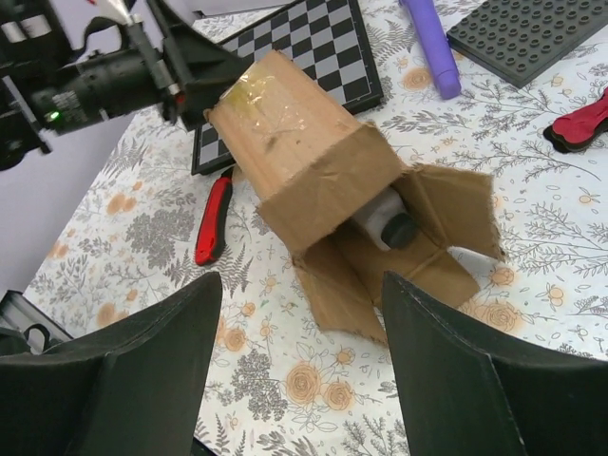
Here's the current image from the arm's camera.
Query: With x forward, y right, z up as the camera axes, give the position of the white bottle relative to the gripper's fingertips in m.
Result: 0.214, 0.078, 0.033
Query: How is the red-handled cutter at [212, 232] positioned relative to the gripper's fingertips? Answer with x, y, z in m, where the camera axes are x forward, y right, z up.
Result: 0.367, -0.126, 0.019
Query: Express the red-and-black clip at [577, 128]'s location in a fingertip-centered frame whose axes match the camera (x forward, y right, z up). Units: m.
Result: 0.210, 0.267, 0.120
